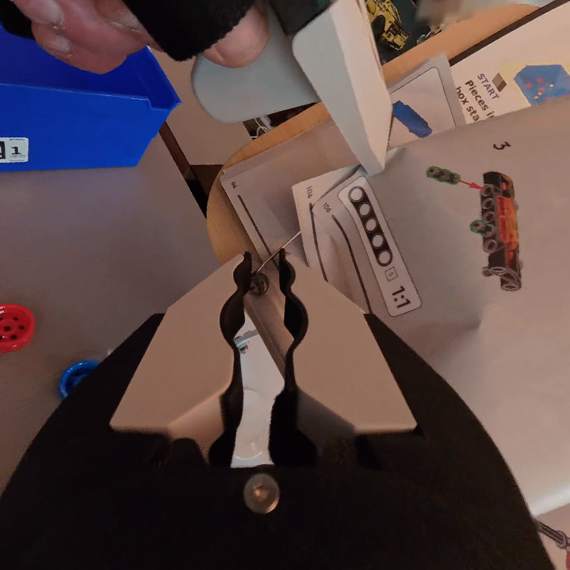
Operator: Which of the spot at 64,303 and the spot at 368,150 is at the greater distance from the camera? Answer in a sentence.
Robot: From the camera's viewpoint, the farther of the spot at 64,303 and the spot at 368,150 is the spot at 64,303.
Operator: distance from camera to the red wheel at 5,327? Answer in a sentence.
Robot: The scene depth at the red wheel at 5,327 is 8in.
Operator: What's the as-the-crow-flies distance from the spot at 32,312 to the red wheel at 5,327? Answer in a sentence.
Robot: Taking depth into account, the spot at 32,312 and the red wheel at 5,327 are 1in apart.
